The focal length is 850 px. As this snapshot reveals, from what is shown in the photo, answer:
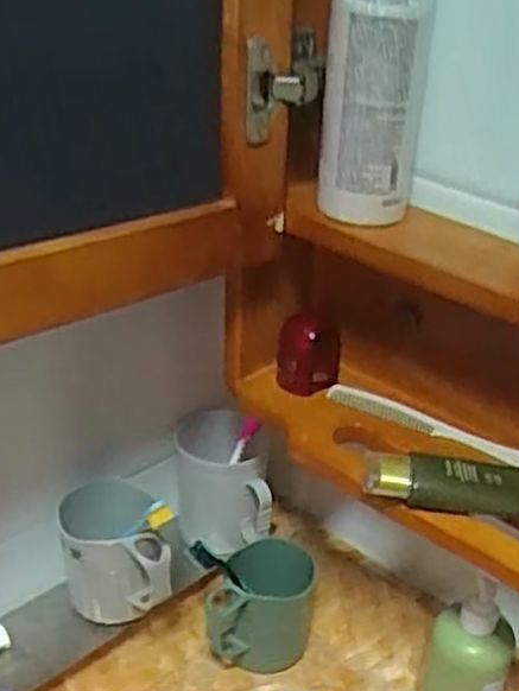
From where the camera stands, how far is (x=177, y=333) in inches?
26.35

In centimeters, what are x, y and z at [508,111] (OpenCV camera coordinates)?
(19.1, -17.5, 66.7)

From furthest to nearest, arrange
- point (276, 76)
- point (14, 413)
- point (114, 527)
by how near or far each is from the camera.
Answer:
1. point (114, 527)
2. point (14, 413)
3. point (276, 76)

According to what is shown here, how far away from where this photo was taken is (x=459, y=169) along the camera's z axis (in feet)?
2.27

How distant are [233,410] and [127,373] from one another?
222 millimetres

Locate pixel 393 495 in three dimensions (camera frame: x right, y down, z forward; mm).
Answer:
(94, 105, 580)

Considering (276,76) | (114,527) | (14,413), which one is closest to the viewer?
(276,76)

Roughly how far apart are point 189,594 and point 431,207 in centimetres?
41.9

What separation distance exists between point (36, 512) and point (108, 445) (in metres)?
0.08

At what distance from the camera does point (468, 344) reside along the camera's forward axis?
75.5 centimetres

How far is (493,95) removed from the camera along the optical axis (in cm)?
65.6

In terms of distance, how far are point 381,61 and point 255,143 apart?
0.10 metres

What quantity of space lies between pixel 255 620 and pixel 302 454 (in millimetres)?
223

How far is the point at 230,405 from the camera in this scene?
0.91 meters

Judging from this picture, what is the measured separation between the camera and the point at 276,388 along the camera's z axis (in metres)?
0.72

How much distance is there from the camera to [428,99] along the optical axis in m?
0.66

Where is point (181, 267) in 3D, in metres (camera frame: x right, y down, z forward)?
(-0.051, -0.049, 0.598)

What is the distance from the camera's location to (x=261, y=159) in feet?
2.08

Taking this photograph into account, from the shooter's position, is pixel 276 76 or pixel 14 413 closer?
pixel 276 76

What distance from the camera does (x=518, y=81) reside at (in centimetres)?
65.2

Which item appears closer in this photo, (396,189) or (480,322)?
(396,189)

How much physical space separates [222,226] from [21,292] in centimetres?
16.4
